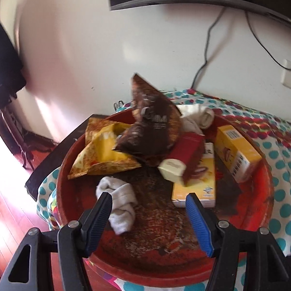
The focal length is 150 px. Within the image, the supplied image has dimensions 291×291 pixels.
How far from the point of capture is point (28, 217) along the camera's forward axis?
744 mm

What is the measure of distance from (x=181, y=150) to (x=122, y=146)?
2.75 inches

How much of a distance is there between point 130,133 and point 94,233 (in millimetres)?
114

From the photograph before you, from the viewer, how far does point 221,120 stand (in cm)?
26.9

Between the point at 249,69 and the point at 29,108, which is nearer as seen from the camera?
the point at 249,69

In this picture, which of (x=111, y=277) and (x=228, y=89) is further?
(x=228, y=89)

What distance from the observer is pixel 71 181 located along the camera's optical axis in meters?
0.206

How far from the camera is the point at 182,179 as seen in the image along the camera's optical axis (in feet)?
0.522

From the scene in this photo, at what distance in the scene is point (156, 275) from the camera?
102 millimetres

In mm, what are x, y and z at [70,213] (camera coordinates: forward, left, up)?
(161, 99, -87)

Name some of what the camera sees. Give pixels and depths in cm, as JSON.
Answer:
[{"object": "red tray", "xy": [264, 205], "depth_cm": 13.0}]

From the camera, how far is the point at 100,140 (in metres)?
0.203

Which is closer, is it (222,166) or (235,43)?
(222,166)

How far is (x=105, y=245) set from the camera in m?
0.147

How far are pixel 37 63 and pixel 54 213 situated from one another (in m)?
0.996

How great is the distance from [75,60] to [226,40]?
0.621 meters

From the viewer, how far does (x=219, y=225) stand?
67mm

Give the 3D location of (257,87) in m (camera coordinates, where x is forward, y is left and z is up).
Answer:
(0.335, -0.341, 0.186)
